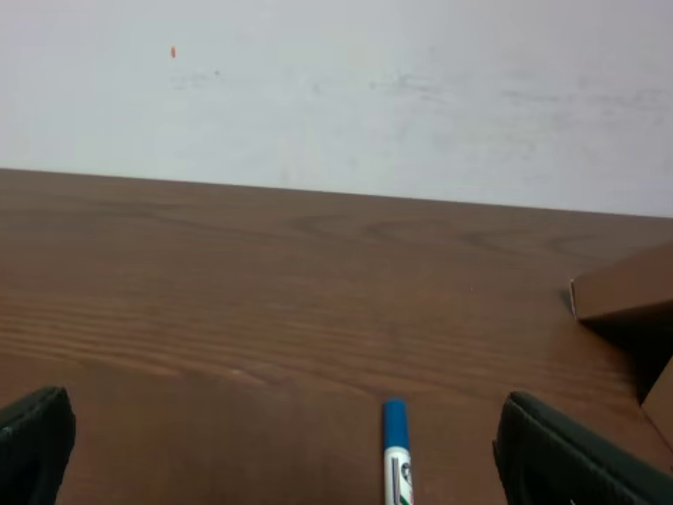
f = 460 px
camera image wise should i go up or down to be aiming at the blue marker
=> Head down to aim at the blue marker.
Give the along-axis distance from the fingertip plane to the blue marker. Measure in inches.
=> 4.3 in forward.
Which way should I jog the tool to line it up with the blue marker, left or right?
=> Right for the blue marker.
